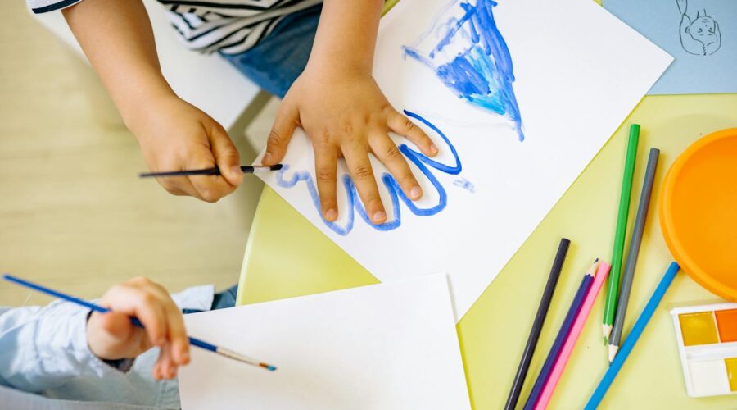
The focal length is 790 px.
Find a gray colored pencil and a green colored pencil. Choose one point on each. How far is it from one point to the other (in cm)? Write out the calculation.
Gray colored pencil: at (632, 253), depth ≈ 61.7 cm
Green colored pencil: at (620, 232), depth ≈ 62.0 cm
Difference across the image ≈ 1.9 cm
Depth difference = 62.0 − 61.7 = 0.3 cm
Straight-line distance = √(difference across the image² + depth difference²) = √(1.9² + 0.3²) = 1.9 cm
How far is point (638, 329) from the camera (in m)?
0.602
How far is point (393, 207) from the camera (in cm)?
64.5
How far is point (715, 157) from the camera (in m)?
0.621
